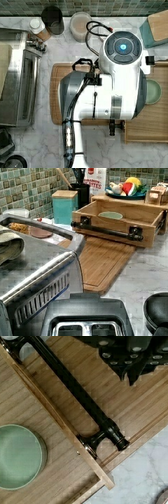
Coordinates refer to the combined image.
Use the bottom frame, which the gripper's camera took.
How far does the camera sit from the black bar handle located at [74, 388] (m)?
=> 0.373 m
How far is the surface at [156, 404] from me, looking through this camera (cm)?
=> 42.5 cm
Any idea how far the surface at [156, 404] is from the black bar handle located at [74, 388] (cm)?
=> 16.9 cm
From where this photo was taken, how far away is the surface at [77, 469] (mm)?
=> 414 mm
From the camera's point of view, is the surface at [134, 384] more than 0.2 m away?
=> yes
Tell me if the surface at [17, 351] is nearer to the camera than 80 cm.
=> yes
